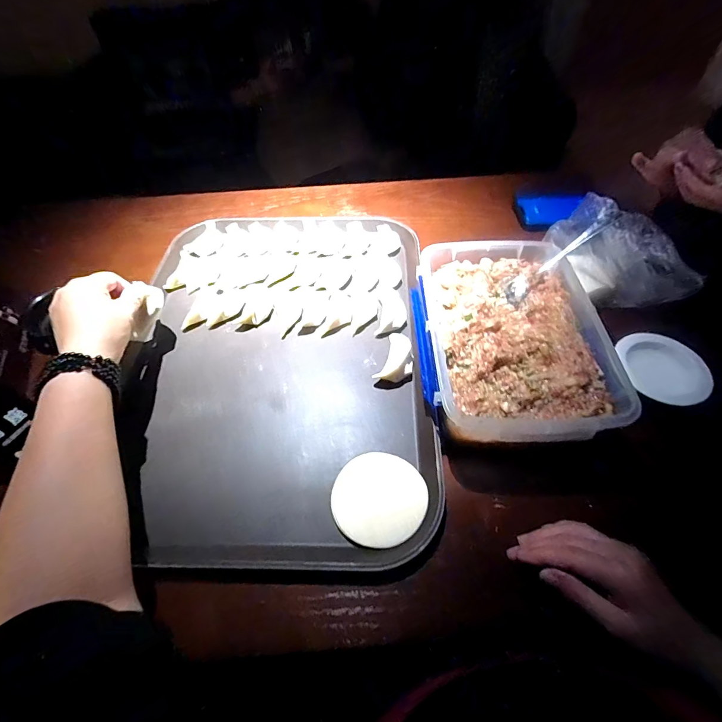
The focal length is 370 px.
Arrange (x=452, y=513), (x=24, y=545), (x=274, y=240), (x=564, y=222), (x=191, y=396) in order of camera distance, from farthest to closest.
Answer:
(x=274, y=240)
(x=564, y=222)
(x=191, y=396)
(x=452, y=513)
(x=24, y=545)

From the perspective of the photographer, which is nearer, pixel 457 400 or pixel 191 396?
pixel 457 400

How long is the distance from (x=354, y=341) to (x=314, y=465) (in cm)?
16.3

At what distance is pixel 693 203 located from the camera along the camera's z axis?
45.8 cm

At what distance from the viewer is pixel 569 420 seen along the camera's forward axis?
0.32 m

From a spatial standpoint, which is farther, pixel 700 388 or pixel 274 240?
pixel 274 240

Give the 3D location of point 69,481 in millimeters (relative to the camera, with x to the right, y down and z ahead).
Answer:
(-210, 87, 265)

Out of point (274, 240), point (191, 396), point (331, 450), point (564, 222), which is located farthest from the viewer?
point (274, 240)

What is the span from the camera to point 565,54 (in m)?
0.52

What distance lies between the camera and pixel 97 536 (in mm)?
258

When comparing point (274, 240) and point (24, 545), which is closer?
point (24, 545)

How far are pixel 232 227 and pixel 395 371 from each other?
1.197 ft

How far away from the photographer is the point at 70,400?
29.2 cm

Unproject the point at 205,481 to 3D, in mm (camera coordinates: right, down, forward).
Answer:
(-153, 119, 361)

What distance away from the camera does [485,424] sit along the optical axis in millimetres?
313

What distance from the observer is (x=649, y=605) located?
248mm

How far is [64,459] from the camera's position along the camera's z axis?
0.27 m

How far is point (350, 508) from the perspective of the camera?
13.58 inches

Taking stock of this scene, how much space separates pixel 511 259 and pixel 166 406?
448 mm

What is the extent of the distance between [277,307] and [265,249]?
12.5cm

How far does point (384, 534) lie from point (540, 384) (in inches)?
7.89

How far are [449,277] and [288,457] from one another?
0.28 m

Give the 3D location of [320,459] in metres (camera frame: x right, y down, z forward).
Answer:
(-0.042, 0.102, 0.379)
